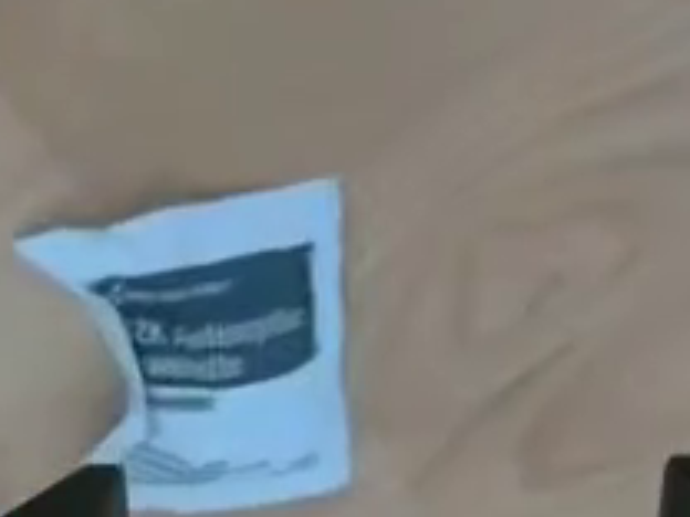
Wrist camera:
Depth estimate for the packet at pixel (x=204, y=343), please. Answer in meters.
That's 0.166 m.
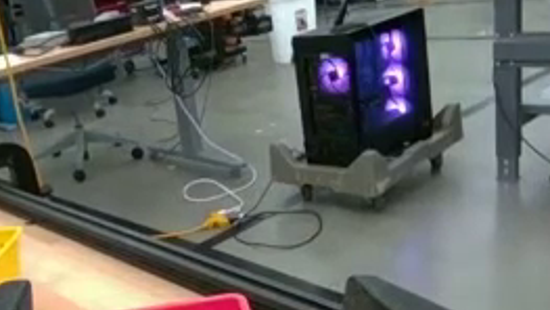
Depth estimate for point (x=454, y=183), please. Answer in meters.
That's 2.722 m.
